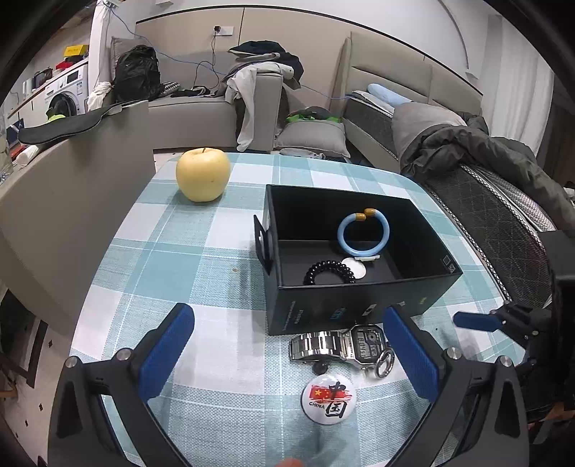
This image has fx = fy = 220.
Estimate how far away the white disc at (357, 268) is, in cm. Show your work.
Actual size ≈ 2.9 cm
Edge pixels: (347, 257), (364, 276)
Apparent size = √((364 - 347)² + (276 - 257)²) = 25 px
Depth = focal length · actual size / apparent size = 220 · 2.9 / 25 = 25.5 cm
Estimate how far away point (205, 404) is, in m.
0.123
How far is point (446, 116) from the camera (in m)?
0.680
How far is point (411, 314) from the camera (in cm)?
19.8
